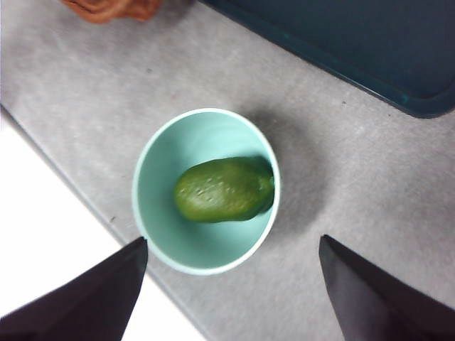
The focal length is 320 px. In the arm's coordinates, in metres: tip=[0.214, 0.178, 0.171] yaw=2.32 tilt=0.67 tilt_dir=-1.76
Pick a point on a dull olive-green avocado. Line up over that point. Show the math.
Dull olive-green avocado: pixel (231, 188)
Going straight down, the gripper lands at: (311, 234)
Error right in the picture: about -0.045 m
Error up in the picture: about 0.032 m
Picture right, in the arm's axes = (cos(yaw), sin(yaw)) = (cos(2.32), sin(2.32)) = (-0.681, 0.732)
Picture up, in the arm's axes = (-sin(yaw), cos(yaw)) = (-0.732, -0.681)
Move = error right * picture right + error up * picture up = -0.045 * (-0.681, 0.732) + 0.032 * (-0.732, -0.681) = (0.007, -0.055) m
New position = tip + move = (0.214, 0.178) + (0.007, -0.055) = (0.221, 0.123) m
Distance to move = sqrt(0.007^2 + (-0.055)^2) = 0.055 m
Lined up already (within 0.02 m)? 0.055 >= 0.02, so no
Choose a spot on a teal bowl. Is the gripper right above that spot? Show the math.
Teal bowl: pixel (201, 135)
Going straight down, the gripper lands at: (311, 234)
Error right in the picture: about -0.084 m
Error up in the picture: about 0.080 m
Picture right, in the arm's axes = (cos(yaw), sin(yaw)) = (cos(2.32), sin(2.32)) = (-0.681, 0.732)
Picture up, in the arm's axes = (-sin(yaw), cos(yaw)) = (-0.732, -0.681)
Move = error right * picture right + error up * picture up = -0.084 * (-0.681, 0.732) + 0.080 * (-0.732, -0.681) = (-0.001, -0.116) m
New position = tip + move = (0.214, 0.178) + (-0.001, -0.116) = (0.213, 0.062) m
Distance to move = sqrt((-0.001)^2 + (-0.116)^2) = 0.116 m
Lined up (within 0.02 m)? 0.116 >= 0.02, so no
